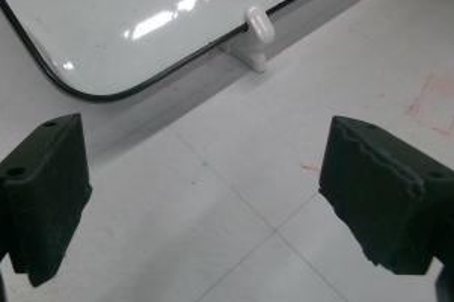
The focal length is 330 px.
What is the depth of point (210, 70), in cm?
21.5
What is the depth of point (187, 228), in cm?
15.8
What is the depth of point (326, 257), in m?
0.15
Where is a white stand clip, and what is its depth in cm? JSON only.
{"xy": [246, 46], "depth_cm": 20.1}
